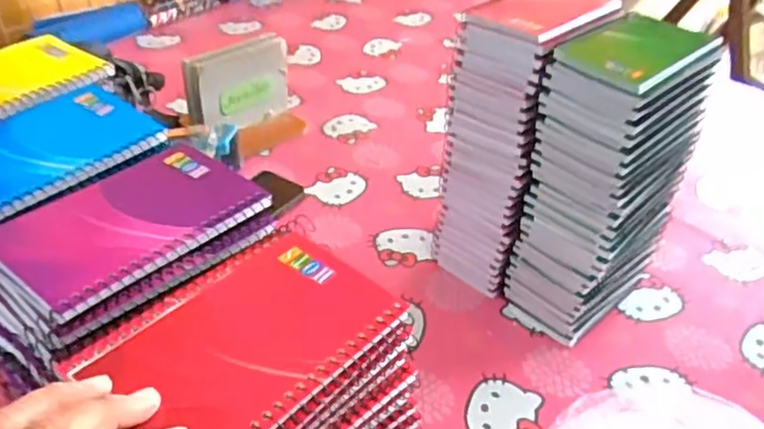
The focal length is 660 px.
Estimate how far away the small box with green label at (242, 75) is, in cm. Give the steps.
Edge pixels: (183, 81), (288, 81)
Physical span ≈ 14.7 cm
Apparent span = 288 − 183 = 105 px
Depth = focal length × physical span / apparent span = 660 × 14.7 / 105 = 92.4 cm
